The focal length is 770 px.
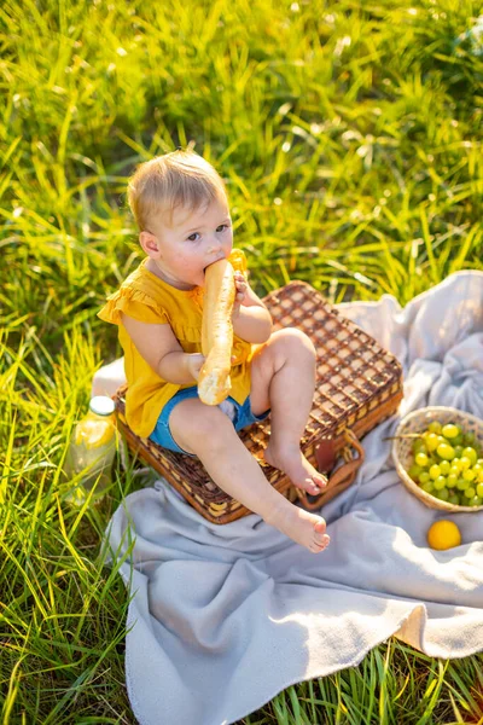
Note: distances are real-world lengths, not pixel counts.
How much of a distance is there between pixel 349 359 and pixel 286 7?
2079mm

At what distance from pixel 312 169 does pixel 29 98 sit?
1.23m

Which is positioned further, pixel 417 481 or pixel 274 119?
pixel 274 119

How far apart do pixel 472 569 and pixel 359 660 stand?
405 millimetres

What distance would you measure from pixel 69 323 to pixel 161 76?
4.20ft

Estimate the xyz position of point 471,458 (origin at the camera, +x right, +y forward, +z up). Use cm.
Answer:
(66, 220, -27)

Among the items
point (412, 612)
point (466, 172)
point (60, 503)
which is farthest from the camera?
point (466, 172)

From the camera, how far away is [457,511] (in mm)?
2170

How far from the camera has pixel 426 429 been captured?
2373 mm

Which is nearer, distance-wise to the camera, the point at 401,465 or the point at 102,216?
the point at 401,465

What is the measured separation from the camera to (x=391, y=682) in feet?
6.03

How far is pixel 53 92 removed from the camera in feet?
10.7

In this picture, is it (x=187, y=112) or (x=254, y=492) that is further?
(x=187, y=112)

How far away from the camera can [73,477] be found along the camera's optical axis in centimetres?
221

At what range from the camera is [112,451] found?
7.46 feet

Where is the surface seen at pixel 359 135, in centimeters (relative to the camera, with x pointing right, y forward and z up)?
(49, 324, 95)

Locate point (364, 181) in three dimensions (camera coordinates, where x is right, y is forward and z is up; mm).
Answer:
(489, 3080, 721)

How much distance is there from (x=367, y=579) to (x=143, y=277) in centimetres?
99

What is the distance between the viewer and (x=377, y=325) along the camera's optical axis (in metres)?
2.65

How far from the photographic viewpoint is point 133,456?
240 centimetres

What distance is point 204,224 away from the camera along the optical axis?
1854 millimetres

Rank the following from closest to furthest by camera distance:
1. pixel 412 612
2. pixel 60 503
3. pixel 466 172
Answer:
1. pixel 412 612
2. pixel 60 503
3. pixel 466 172

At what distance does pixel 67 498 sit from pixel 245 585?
563mm
